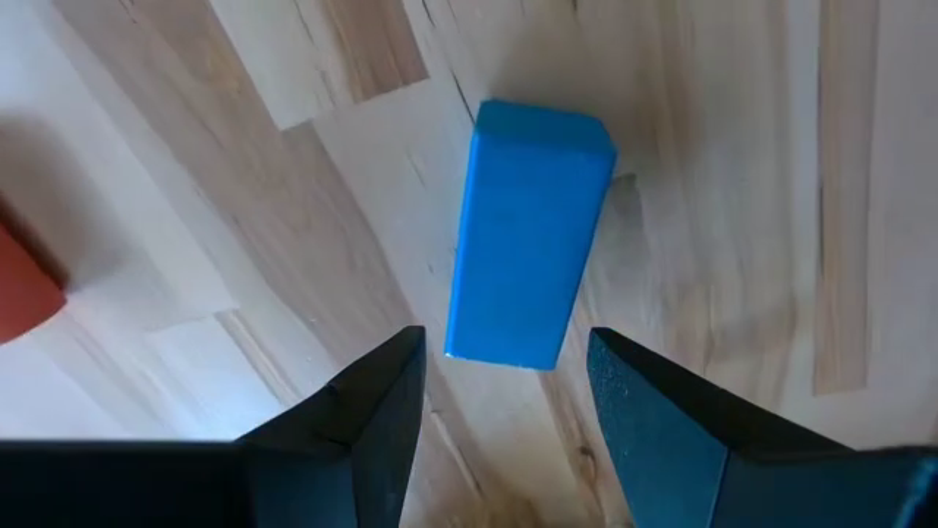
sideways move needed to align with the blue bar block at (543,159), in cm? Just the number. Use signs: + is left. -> -0.4
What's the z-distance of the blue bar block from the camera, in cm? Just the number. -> 9.6
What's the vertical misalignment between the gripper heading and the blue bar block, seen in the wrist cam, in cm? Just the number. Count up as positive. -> +4.3
